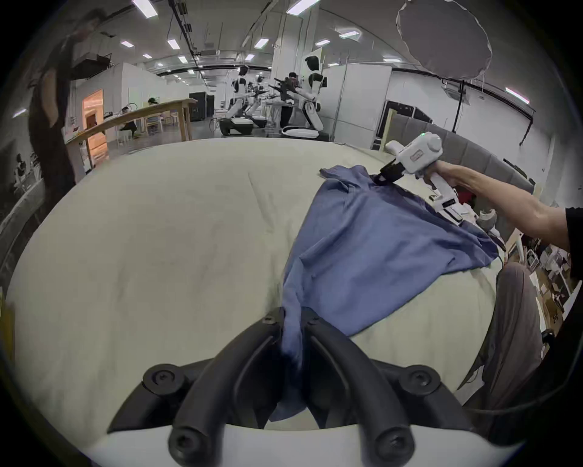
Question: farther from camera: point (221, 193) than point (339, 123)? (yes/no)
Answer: No

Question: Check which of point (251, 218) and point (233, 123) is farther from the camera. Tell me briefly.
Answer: Point (233, 123).

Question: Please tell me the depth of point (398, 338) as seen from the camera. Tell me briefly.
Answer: Roughly 141 millimeters.

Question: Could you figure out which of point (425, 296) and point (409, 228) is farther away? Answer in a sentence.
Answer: The more distant is point (409, 228).

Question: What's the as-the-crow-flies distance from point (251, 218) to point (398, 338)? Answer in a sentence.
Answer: They're about 260 millimeters apart.

